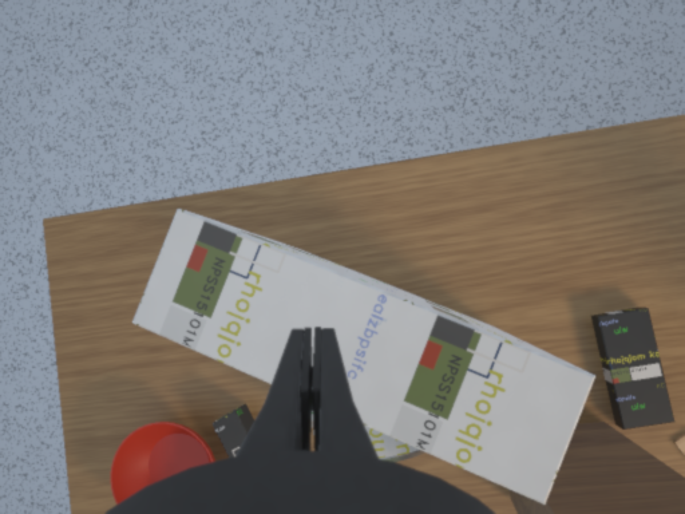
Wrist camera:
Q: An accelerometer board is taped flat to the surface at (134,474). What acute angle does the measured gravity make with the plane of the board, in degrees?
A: 33
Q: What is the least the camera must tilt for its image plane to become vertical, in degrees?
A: 82
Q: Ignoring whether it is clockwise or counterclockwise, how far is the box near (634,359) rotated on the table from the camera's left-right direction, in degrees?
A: 79
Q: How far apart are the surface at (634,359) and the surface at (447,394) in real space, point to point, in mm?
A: 253
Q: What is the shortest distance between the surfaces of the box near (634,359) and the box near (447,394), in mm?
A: 71
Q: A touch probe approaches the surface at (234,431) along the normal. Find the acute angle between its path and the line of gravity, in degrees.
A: 0
